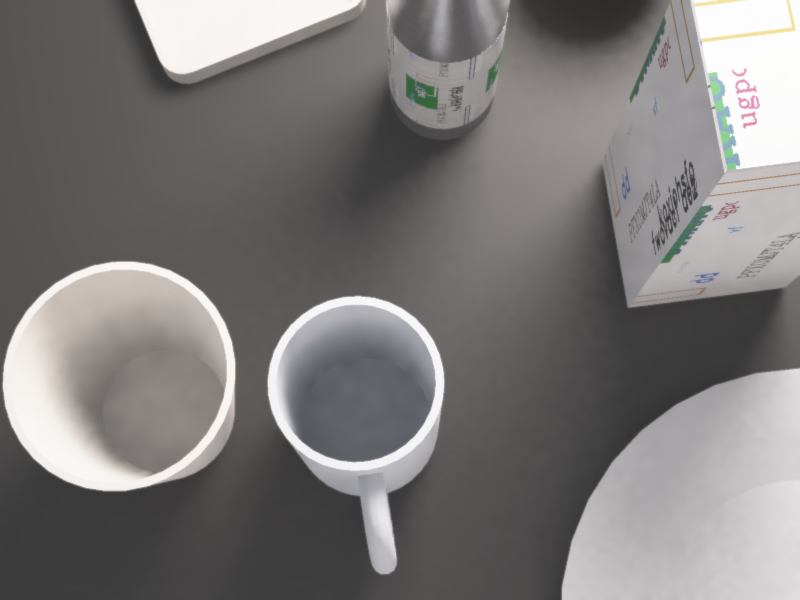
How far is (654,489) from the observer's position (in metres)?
0.57

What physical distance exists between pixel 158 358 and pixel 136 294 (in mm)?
70

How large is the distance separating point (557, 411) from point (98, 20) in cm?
29.4

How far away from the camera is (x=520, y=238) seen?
613mm

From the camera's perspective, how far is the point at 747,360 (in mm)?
599

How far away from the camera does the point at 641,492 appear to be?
0.57 meters

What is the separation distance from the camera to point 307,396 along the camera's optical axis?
0.59 m

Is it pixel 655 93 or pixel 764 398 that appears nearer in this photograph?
pixel 655 93

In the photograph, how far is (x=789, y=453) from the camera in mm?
581

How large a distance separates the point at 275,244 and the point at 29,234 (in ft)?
0.38

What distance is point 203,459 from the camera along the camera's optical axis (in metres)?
0.54

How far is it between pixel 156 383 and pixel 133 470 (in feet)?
0.15

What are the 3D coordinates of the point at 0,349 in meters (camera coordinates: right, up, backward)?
(-0.186, -0.023, -0.603)

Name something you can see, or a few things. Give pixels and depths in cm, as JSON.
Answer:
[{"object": "cup", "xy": [121, 378], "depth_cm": 59.5}]

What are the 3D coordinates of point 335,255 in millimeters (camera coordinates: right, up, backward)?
(-30, 21, -612)

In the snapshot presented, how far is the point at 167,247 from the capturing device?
61.4 cm

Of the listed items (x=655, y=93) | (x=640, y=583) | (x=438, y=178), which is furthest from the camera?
(x=438, y=178)

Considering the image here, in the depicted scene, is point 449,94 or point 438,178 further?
point 438,178
